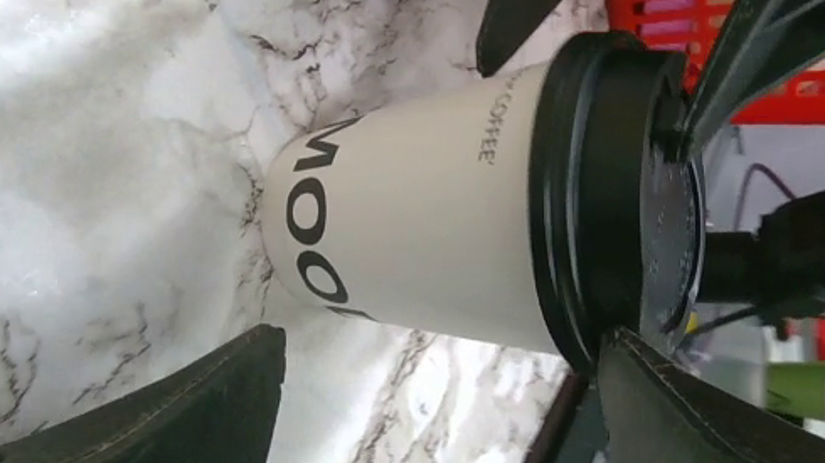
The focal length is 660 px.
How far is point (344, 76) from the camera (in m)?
0.24
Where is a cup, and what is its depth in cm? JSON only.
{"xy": [479, 211], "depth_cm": 15.1}
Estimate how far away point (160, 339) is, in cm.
17.8
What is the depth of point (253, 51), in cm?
20.4
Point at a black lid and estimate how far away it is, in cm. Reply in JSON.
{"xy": [617, 211], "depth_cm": 13.6}
